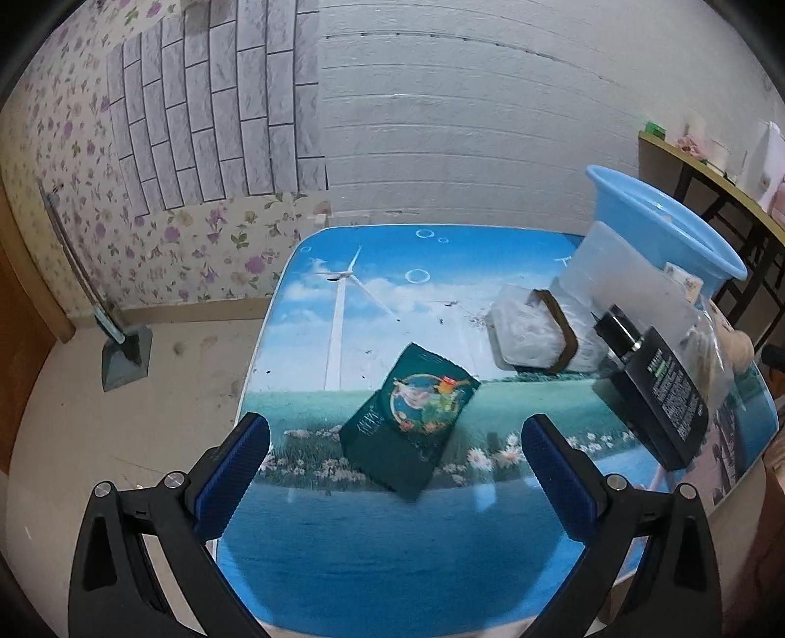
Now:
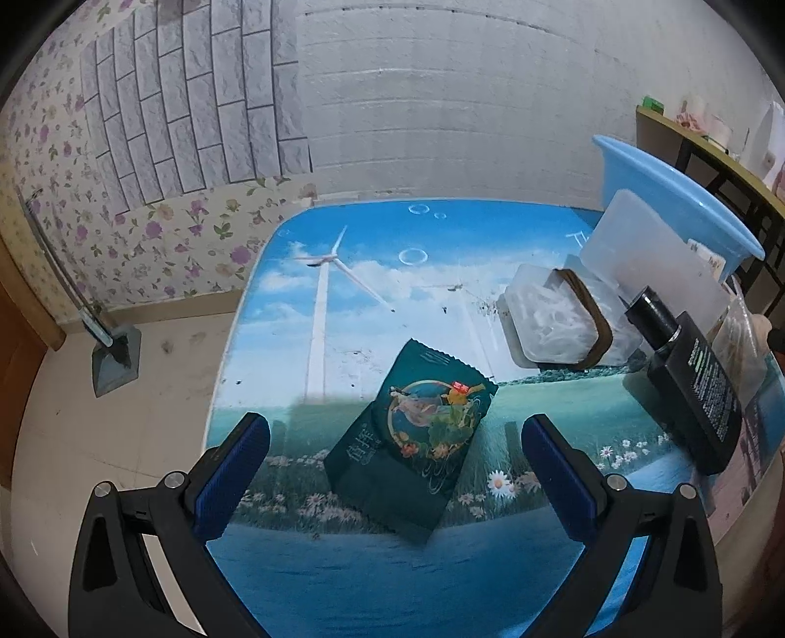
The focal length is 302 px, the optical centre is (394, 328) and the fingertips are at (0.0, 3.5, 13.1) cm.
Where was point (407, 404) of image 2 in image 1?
[406, 391]
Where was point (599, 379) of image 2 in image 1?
[570, 382]
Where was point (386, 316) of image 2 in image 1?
[392, 324]
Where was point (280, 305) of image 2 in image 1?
[304, 312]
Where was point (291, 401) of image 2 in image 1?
[312, 386]
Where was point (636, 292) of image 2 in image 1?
[605, 310]
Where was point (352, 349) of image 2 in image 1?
[364, 349]
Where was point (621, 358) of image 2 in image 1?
[591, 366]
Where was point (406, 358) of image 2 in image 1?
[407, 358]
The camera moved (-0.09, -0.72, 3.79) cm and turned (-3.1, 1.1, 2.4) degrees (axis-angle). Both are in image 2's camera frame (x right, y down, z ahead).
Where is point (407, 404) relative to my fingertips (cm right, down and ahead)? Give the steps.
Same point in image 1: (406, 391)
Lens distortion: small
Corrected for the turn = (406, 391) rotated by (3.1, -1.1, -2.4) degrees = (402, 374)
Parallax in y = 374 − 404 = -30 px
Pixels from centre = 374 − 328 = 46 px
Depth = (focal length × move down − pixels from centre × move ahead) ÷ parallax = (302 × (-0.72) − 46 × 3.79) ÷ (-30) = (-217.44 − 174.34) ÷ (-30) = -391.78 ÷ (-30) = 13.1 cm
Right of the camera = (x − centre x) × depth ÷ focal length = (407 − 394) × 13.1 ÷ 302 = 0.6 cm
Down from the camera = (y − centre y) × depth ÷ focal length = (404 − 328) × 13.1 ÷ 302 = 3.3 cm
From the fingertips = (right, down, depth) − fingertips = (0.6, 3.3, 13.1) − (0.0, 3.5, 13.1) = (0.6, -0.2, 0.0) cm
If I closed now, would that point be between the fingertips? yes
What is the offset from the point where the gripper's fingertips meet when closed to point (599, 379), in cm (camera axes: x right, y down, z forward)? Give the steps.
Same point in image 1: (570, 382)
Lens distortion: too large to triangulate
Depth ≈ 14.0 cm
Right of the camera ≈ 11.6 cm
Down from the camera ≈ 2.9 cm
From the fingertips = (right, down, depth) − fingertips = (11.6, 2.9, 14.0) − (0.0, 3.5, 13.1) = (11.6, -0.6, 0.9) cm
If I closed now, would that point be between the fingertips? no
